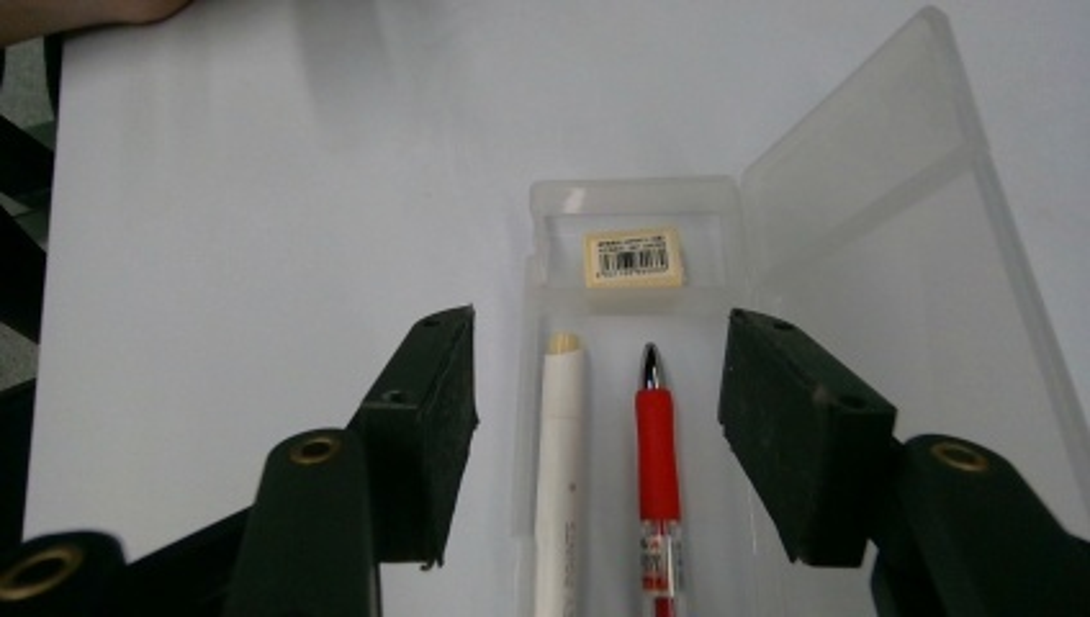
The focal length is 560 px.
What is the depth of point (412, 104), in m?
0.242
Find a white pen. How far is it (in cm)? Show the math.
Position in the image: (561, 374)
Edge pixels: (537, 473), (578, 475)
Size in the image = sqrt((578 - 537)^2 + (475 - 473)^2) = 41 px
Actual size: about 1.2 cm
Distance from the camera = focal length * actual size / size in the image = 560 * 1.2 / 41 = 16.4 cm
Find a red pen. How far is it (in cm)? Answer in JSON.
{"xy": [659, 502], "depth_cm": 15.8}
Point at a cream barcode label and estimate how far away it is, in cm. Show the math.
Position in the image: (631, 258)
Edge pixels: (584, 257), (679, 257)
Size in the image = 679 - 584 = 95 px
Actual size: about 3.1 cm
Distance from the camera = focal length * actual size / size in the image = 560 * 3.1 / 95 = 18.3 cm
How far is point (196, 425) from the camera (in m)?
0.195
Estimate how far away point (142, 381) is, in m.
0.204
